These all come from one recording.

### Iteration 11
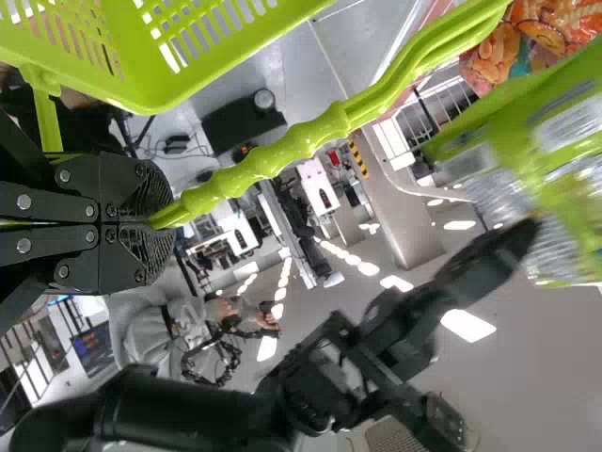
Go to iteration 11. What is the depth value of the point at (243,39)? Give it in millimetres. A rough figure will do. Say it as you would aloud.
Three hundred thirty-one millimetres


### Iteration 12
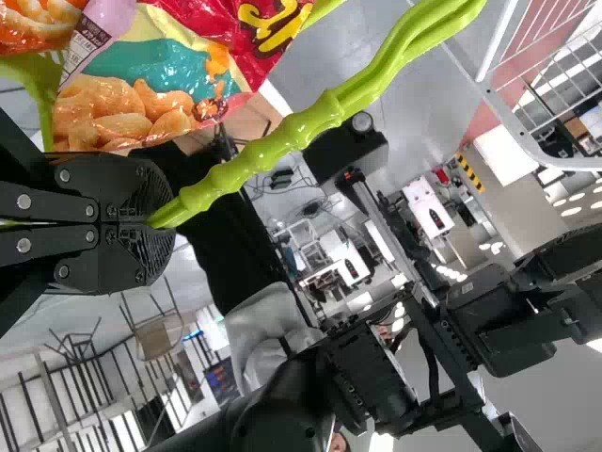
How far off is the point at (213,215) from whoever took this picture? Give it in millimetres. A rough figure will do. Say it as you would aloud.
One thousand two hundred ninety millimetres

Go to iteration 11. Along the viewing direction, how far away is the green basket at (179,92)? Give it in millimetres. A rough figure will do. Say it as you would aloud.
Three hundred thirty-nine millimetres

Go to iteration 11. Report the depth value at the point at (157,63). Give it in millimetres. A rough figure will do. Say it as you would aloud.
Three hundred forty millimetres

